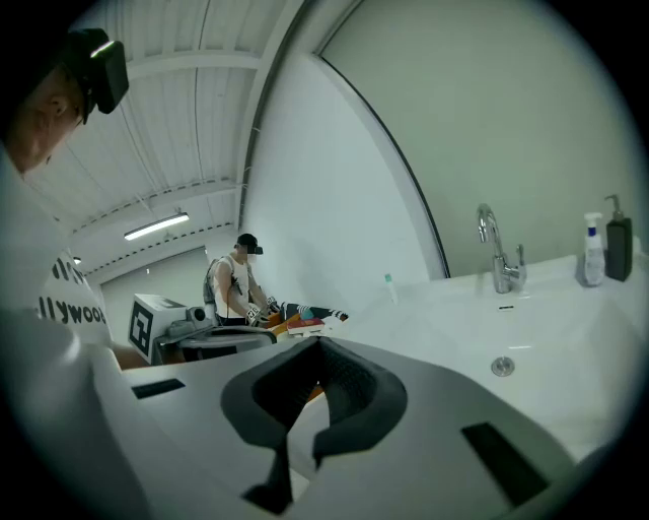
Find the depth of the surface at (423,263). 20.9 in
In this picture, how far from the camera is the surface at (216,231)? 143.7 in
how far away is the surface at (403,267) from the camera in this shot 24.1 in
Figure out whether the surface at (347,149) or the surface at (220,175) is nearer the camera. the surface at (347,149)
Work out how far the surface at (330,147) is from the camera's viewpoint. 28.3 in
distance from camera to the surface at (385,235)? 25.0 in
